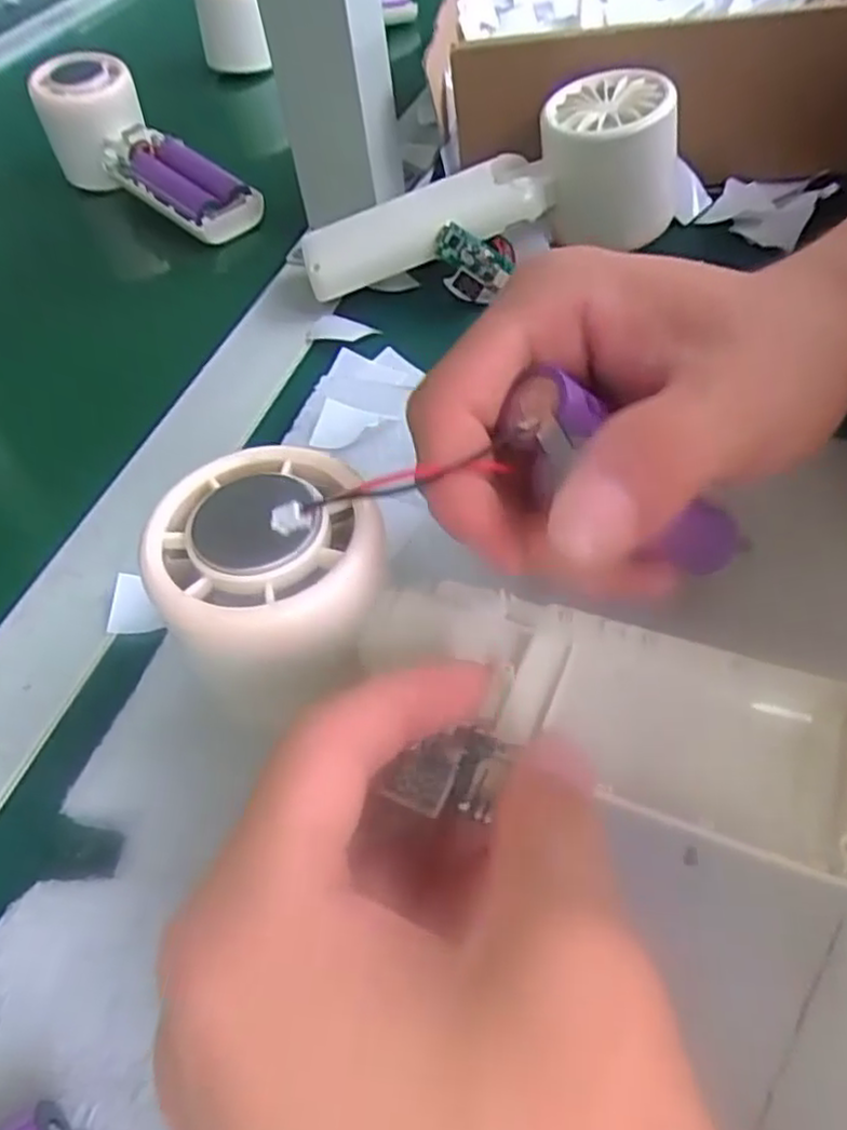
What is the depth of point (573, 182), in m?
0.304
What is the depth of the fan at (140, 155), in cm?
42.8
